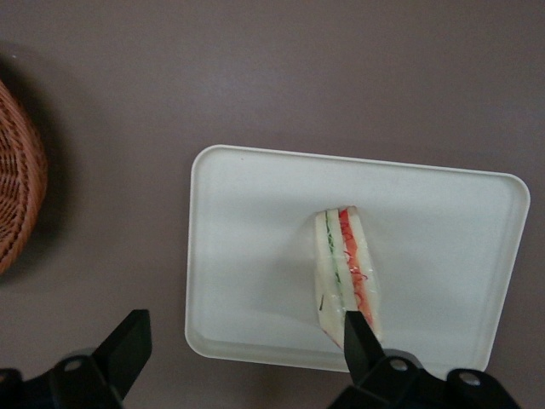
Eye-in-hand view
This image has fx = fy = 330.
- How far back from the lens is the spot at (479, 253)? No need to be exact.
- I'd say 386 mm.
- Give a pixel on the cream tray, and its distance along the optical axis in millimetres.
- (247, 221), 390 mm
